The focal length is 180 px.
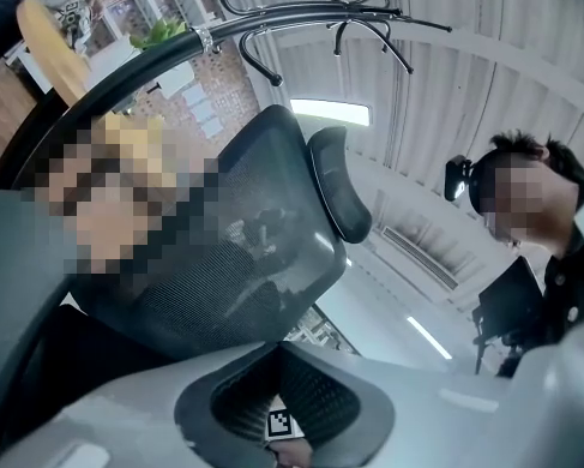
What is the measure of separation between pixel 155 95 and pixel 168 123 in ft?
1.251

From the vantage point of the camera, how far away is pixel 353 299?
3.700 m

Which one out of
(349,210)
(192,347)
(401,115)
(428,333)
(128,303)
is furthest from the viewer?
(428,333)

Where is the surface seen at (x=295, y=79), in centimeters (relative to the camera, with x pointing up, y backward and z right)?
(209.7, -207.4, 9.3)

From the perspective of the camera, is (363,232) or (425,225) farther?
(425,225)

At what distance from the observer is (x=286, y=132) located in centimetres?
33.4

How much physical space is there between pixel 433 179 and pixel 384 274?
78.15 inches

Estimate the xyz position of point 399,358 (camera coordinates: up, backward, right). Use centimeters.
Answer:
(-239.0, -286.8, 219.2)

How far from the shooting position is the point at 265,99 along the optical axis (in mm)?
2283

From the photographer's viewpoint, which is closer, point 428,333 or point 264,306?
point 264,306

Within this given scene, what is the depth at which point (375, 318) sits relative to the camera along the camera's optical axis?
3.366 meters

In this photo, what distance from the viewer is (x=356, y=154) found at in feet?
7.765

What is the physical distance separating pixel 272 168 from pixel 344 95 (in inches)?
87.83

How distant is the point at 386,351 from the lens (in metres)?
3.024

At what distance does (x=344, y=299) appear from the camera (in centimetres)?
375.3

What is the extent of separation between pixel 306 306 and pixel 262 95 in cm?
284.3

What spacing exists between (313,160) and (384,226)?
9.161ft

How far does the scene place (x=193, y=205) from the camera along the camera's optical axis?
251 millimetres

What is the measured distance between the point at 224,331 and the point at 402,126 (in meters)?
2.254

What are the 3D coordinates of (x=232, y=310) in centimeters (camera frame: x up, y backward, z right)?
(-15.3, -32.9, -11.8)

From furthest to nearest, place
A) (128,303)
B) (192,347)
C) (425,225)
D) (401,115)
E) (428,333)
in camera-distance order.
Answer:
(428,333), (425,225), (401,115), (192,347), (128,303)

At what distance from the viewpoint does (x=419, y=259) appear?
2.158 meters
